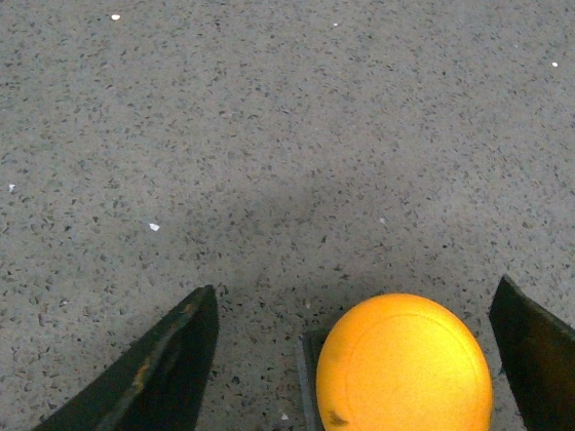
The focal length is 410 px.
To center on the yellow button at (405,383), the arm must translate right.
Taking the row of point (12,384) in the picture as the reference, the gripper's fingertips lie above it.
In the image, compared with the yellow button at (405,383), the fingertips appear higher.
